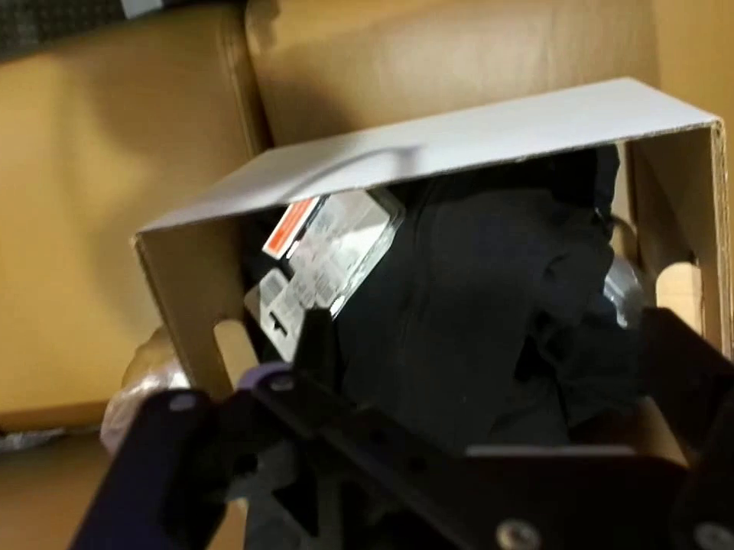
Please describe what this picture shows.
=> The picture shows an open cardboard box on a tan, leather-like seat, holding dark fabric and some packaging, with parts of a dark gripper in the foreground.
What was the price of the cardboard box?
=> The photo cannot show that.
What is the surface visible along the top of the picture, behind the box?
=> It is a tan, leather-like upholstered seat.
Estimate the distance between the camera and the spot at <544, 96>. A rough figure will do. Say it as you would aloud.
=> Fifty-five centimetres
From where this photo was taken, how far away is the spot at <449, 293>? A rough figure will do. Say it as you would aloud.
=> Forty-three centimetres
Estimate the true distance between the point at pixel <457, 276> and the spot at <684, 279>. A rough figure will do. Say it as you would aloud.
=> Sixteen centimetres
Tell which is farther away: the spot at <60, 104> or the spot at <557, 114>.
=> The spot at <60, 104>
